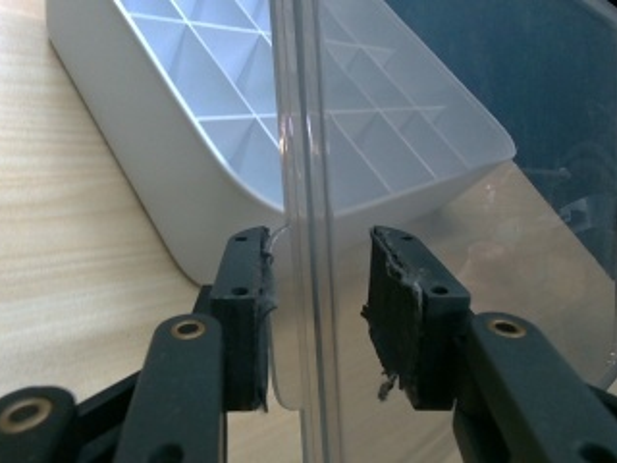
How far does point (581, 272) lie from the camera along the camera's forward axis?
0.281 metres

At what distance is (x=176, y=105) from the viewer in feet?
0.569

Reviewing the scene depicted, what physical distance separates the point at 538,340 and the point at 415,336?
20mm

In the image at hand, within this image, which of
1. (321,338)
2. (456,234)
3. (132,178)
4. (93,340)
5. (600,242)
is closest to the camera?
(321,338)

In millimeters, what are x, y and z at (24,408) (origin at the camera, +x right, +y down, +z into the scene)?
(-37, 23, 53)

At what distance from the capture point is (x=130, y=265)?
198 mm

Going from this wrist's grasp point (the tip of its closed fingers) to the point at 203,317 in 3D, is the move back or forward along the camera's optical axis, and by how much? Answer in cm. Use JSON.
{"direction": "back", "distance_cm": 4.3}

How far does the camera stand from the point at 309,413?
9.5cm

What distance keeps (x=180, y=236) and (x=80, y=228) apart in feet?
0.155

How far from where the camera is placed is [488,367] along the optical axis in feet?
0.207

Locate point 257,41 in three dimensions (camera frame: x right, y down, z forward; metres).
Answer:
(-0.038, -0.139, 0.305)

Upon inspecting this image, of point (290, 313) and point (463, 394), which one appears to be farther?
point (290, 313)

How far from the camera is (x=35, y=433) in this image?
0.160 feet

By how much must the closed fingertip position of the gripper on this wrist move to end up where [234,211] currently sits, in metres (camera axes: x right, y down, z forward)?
(-0.035, -0.016, 0.058)

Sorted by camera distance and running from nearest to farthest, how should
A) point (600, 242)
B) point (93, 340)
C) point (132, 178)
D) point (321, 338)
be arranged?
point (321, 338)
point (93, 340)
point (132, 178)
point (600, 242)

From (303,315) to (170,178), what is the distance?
0.123 m

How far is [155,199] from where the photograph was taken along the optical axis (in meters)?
0.207

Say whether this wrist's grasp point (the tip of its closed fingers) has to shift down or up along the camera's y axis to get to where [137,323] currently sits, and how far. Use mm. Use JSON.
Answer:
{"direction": "down", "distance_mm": 33}

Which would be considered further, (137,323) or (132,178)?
(132,178)

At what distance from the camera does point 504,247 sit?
0.223m

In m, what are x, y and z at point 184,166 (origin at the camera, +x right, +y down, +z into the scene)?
(-0.055, -0.028, 0.182)

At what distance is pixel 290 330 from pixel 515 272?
174mm

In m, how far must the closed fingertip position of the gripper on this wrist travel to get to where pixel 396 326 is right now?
0.033

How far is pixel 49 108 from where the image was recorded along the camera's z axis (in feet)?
0.733

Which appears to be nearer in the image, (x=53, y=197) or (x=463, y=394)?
(x=463, y=394)

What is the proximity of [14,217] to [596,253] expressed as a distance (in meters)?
0.349
